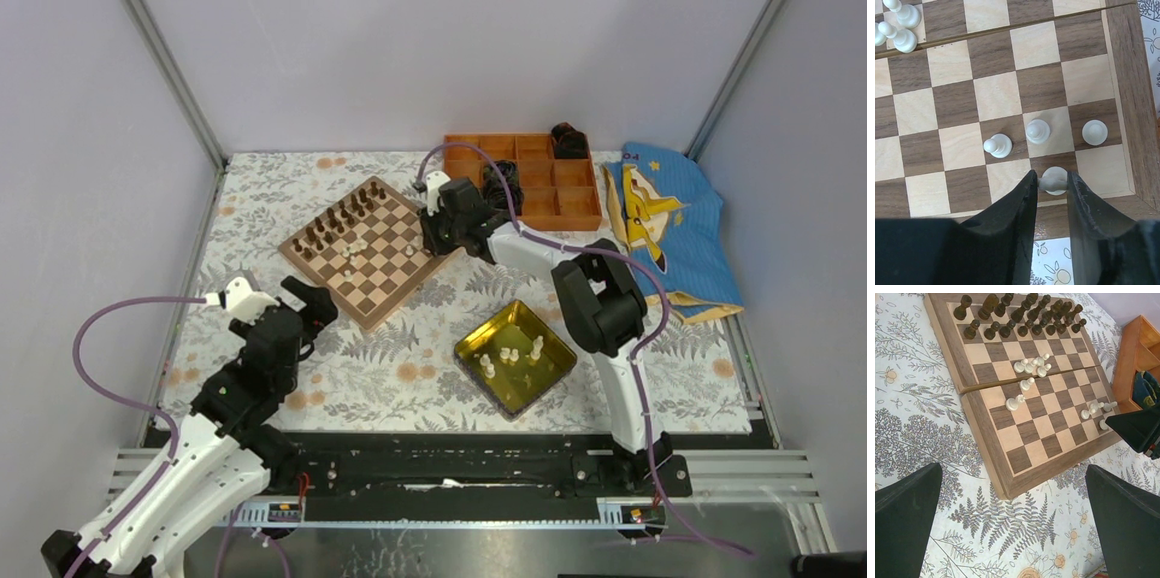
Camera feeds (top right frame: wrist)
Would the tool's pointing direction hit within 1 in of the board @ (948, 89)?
no

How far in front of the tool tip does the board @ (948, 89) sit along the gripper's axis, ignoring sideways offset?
0.063 m

